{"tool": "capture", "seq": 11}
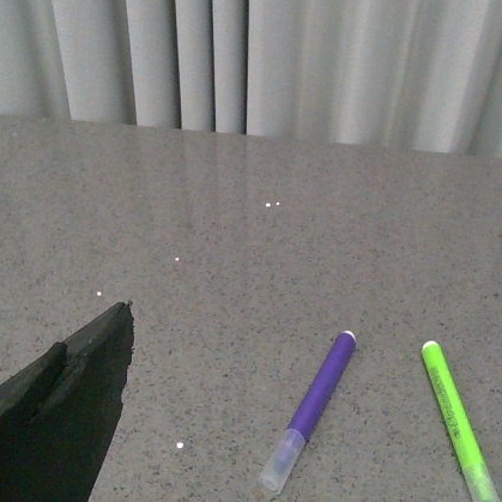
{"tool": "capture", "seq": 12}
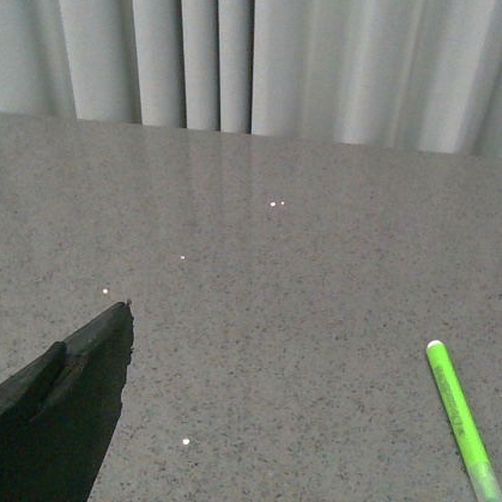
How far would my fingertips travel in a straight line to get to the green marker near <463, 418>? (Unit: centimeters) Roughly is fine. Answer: 27 centimetres.
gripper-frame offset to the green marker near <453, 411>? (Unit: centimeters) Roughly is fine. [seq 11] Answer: Right 11 centimetres / down 20 centimetres / forward 14 centimetres.
